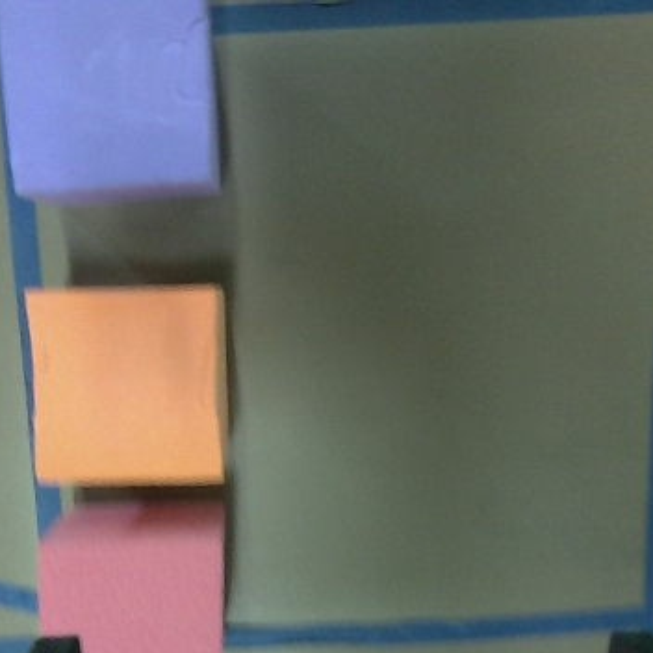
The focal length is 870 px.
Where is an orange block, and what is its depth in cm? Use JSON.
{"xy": [128, 360], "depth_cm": 27.4}
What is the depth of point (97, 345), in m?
0.273
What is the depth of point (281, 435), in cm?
33.3
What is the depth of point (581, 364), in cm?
33.1
